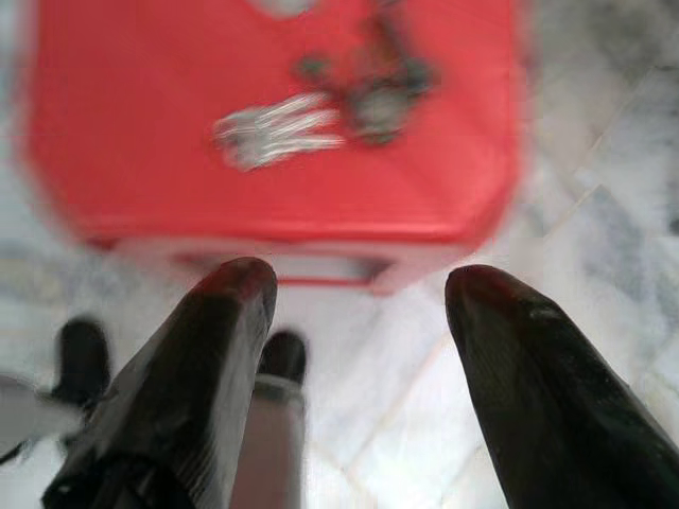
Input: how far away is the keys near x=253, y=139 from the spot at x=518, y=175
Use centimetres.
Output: 13.2 centimetres
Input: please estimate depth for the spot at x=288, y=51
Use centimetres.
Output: 21.0 centimetres
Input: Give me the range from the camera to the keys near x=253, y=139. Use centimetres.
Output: 20.7 centimetres
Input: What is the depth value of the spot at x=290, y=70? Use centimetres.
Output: 20.9 centimetres
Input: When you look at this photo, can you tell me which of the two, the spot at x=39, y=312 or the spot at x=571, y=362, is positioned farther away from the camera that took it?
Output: the spot at x=39, y=312
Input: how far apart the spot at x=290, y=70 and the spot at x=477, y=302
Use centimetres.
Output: 16.6 centimetres
